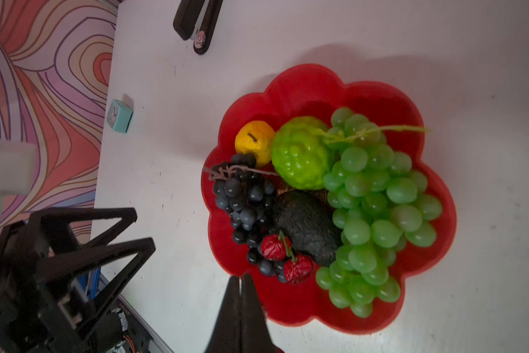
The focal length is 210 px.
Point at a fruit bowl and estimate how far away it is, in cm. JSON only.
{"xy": [309, 90], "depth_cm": 22.9}
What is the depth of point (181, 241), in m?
0.387
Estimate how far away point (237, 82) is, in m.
0.332
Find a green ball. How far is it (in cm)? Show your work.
Position in the image: (302, 158)
Endpoints: (271, 152), (334, 153)
Apparent span = sqrt((334 - 271)^2 + (153 - 152)^2) = 63 px
Actual span: about 5.9 cm
Depth = focal length * actual span / apparent span = 210 * 5.9 / 63 = 19.7 cm
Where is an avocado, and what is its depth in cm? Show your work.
Position in the image: (302, 217)
Endpoints: (292, 247), (323, 203)
Apparent span = sqrt((323 - 292)^2 + (247 - 203)^2) = 54 px
Actual span: about 5.3 cm
Depth = focal length * actual span / apparent span = 210 * 5.3 / 54 = 20.6 cm
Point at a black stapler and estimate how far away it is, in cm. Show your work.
Position in the image: (196, 16)
Endpoints: (177, 9), (216, 20)
Apparent span = sqrt((216 - 177)^2 + (20 - 9)^2) = 41 px
Actual span: about 6.8 cm
Depth = focal length * actual span / apparent span = 210 * 6.8 / 41 = 34.8 cm
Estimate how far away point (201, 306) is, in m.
0.350
